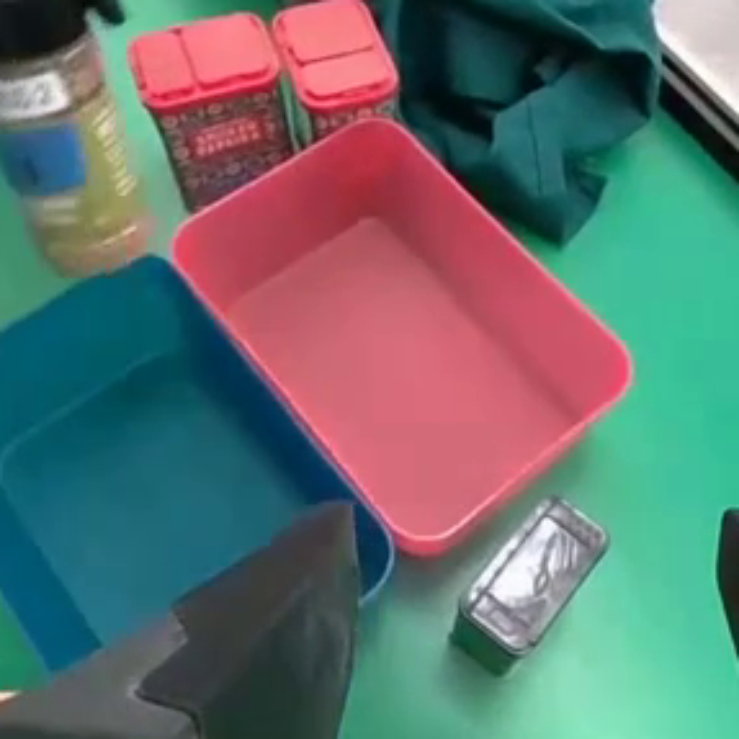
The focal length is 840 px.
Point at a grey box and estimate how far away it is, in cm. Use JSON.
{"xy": [531, 572], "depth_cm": 30.2}
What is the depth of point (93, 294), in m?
0.368
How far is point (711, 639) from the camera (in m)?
0.376
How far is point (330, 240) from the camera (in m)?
0.452
